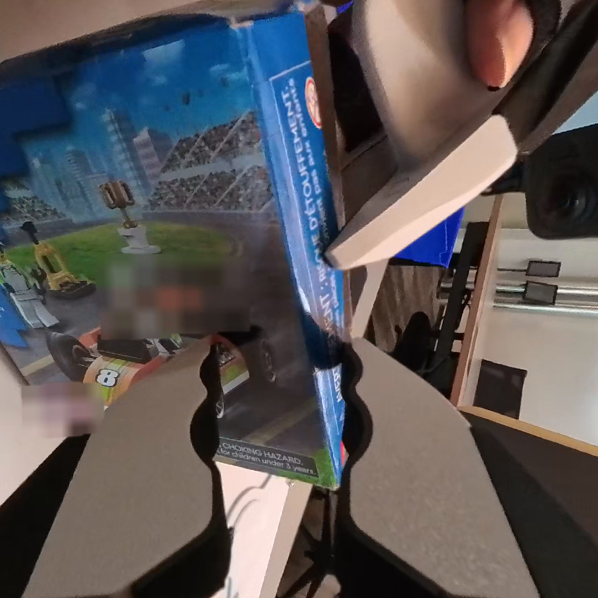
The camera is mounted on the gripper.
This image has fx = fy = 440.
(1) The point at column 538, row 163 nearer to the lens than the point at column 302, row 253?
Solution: nope
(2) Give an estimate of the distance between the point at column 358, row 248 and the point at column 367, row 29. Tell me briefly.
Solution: Just about 49 millimetres.
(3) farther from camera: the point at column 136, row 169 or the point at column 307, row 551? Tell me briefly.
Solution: The point at column 307, row 551.
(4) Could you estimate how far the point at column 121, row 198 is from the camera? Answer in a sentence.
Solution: It's about 120 millimetres away.
